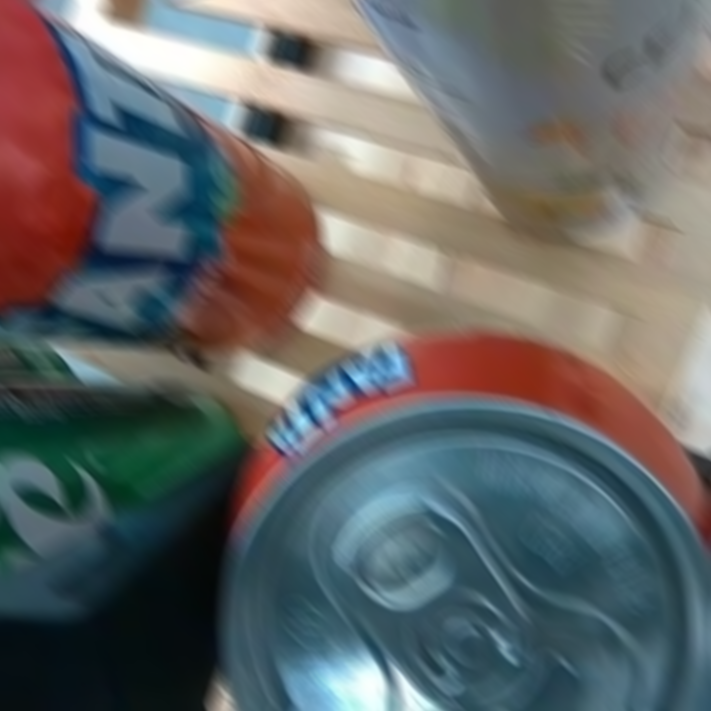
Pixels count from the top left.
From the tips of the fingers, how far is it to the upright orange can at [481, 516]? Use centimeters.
Around 4 cm
